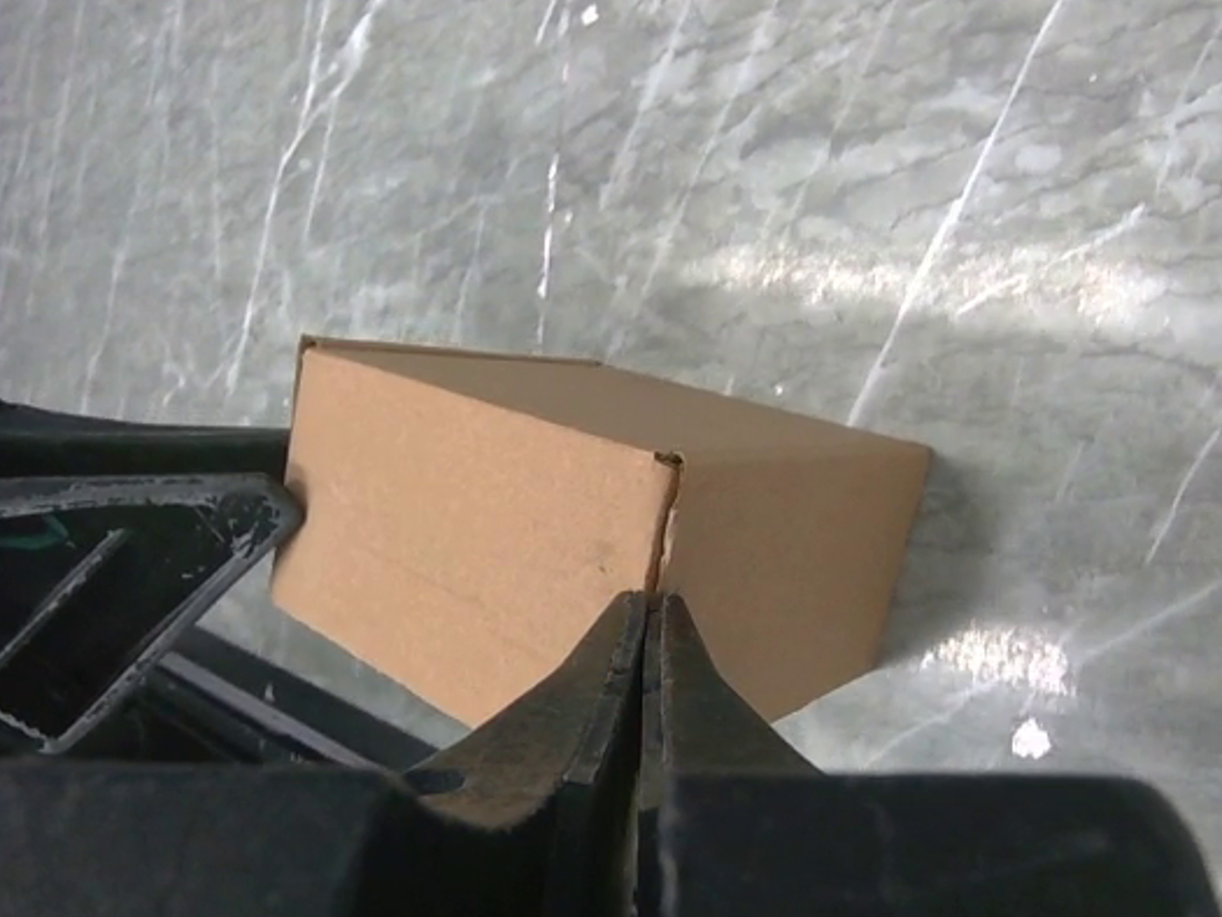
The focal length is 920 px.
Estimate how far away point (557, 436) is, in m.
0.157
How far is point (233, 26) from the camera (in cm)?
40.4
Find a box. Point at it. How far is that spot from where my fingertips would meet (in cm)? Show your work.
Where the fingertips would meet: at (647, 618), depth ≈ 14.9 cm
Box: at (485, 492), depth ≈ 16.8 cm
Ahead = object depth - fingertip depth = 16.8 - 14.9 = 1.9 cm
Right of the fingertips ≈ -3.1 cm
Down from the fingertips ≈ -2.1 cm
Total distance = sqrt(ahead^2 + right^2 + down^2) = sqrt(1.9^2 + (-3.1)^2 + (-2.1)^2) = 4.2 cm
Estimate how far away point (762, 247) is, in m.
0.251
